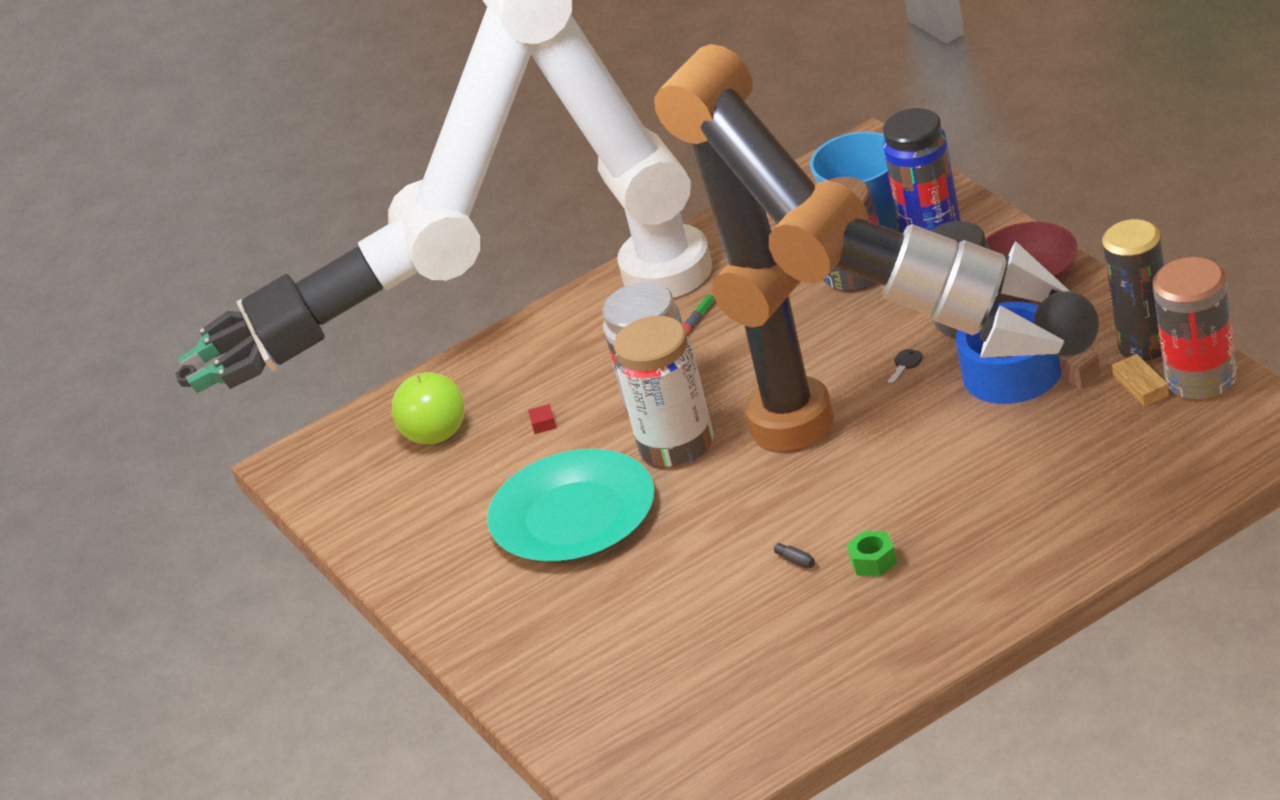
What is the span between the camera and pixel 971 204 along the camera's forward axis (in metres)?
3.403

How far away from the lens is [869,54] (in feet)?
17.567

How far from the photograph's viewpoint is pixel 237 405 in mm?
4952

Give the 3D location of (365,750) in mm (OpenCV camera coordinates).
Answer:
(-353, 451, 4302)

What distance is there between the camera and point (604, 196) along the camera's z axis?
518.9 centimetres

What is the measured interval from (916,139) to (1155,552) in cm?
53.9

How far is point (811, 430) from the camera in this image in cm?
313.7

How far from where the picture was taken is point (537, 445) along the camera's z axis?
3236mm

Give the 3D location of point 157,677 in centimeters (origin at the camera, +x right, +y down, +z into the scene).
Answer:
(-65.0, 37.4, 450.0)

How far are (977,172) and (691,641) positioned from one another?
86.28 inches

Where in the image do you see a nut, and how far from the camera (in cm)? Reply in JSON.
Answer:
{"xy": [865, 556], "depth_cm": 297.9}

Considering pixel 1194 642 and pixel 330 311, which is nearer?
pixel 330 311

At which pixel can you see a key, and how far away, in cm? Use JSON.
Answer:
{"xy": [905, 362], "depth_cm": 321.5}

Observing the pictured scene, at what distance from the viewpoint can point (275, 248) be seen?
207.15 inches

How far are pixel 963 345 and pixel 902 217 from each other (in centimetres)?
23.1

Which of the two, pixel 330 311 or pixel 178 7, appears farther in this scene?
pixel 178 7

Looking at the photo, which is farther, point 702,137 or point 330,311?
point 330,311

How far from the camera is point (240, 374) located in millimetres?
3241

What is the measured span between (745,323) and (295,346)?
1.544ft
